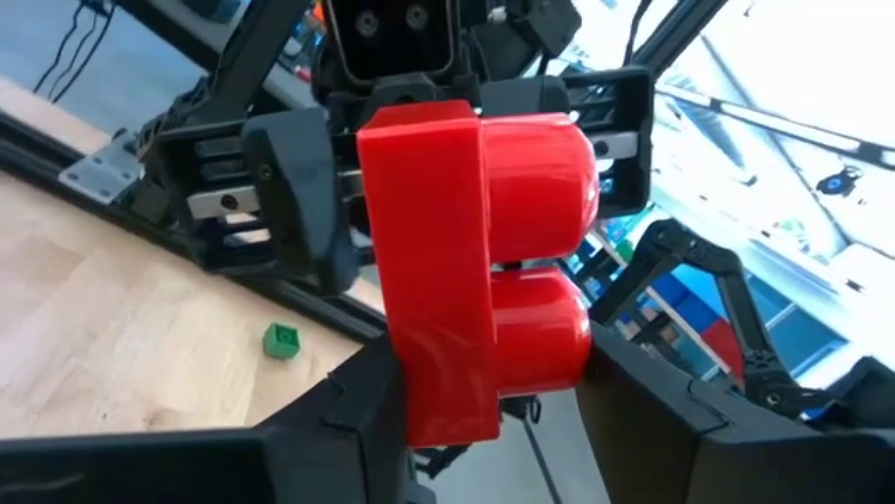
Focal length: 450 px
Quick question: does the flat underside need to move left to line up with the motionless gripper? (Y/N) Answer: N.
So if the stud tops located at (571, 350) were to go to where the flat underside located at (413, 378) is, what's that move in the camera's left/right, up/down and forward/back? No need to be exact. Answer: Left: 3 cm, down: 0 cm, back: 0 cm.
